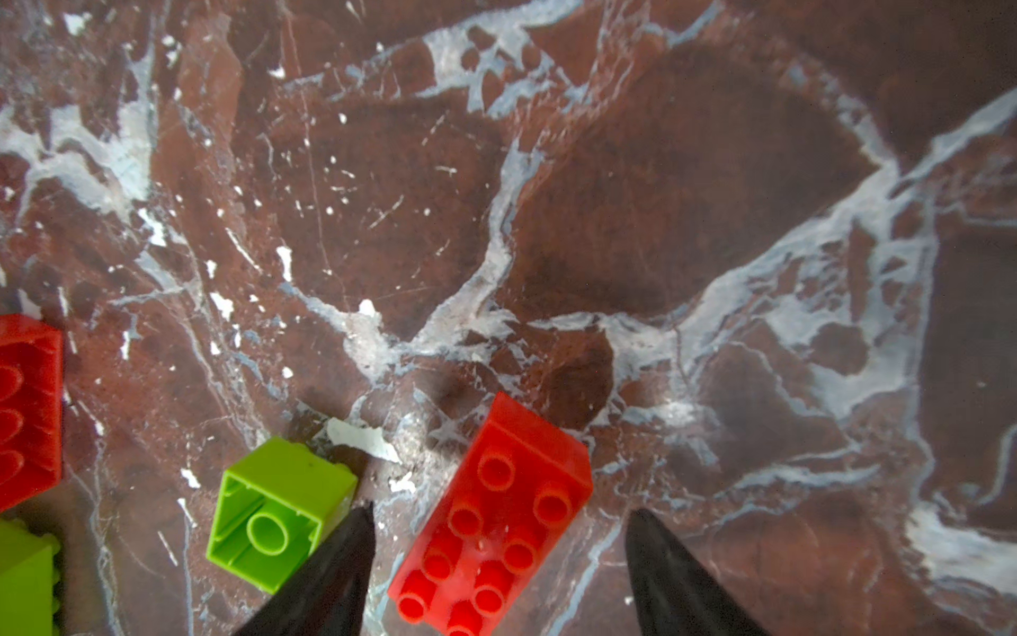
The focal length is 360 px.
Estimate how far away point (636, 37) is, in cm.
8.6
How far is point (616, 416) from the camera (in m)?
0.105
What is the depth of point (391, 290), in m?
0.108
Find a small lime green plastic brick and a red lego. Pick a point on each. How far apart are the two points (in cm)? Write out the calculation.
Small lime green plastic brick: at (284, 493), depth ≈ 10.1 cm
Red lego: at (520, 486), depth ≈ 9.1 cm
Difference across the image ≈ 6.6 cm
Depth difference = 10.1 - 9.1 = 1.0 cm
Straight-line distance = √(difference across the image² + depth difference²) = √(6.6² + 1.0²) = 6.7 cm
